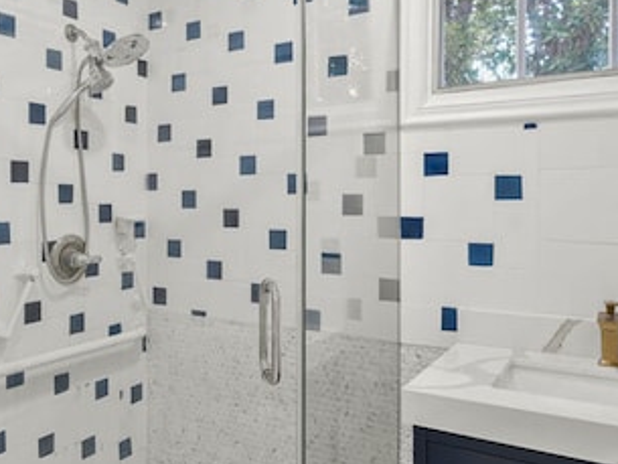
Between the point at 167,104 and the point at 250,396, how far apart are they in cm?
70

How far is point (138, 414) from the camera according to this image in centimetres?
140

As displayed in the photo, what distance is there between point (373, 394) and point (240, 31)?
1.07m

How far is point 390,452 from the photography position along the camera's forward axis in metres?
1.90

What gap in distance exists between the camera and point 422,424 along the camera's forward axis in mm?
1450

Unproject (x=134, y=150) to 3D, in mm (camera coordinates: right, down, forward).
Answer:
(-399, -184, 1312)

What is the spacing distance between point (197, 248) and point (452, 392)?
655 mm

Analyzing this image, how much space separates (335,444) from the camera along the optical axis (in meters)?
1.55

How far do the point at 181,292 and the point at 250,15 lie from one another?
645mm

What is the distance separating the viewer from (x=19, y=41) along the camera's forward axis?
1.18 m

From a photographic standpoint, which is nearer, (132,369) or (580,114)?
(132,369)

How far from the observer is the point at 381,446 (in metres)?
1.85

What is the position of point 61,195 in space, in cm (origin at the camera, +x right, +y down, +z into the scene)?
(-56, -8, 127)

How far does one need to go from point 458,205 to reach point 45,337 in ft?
3.99

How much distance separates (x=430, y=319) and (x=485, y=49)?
2.68ft

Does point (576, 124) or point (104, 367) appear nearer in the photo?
point (104, 367)

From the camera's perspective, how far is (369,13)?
1.69 m

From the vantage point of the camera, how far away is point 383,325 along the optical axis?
184cm

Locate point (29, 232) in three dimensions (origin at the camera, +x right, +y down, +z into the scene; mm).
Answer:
(-622, 1, 1248)

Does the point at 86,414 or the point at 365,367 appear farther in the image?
the point at 365,367

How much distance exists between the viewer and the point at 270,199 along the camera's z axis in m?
1.35
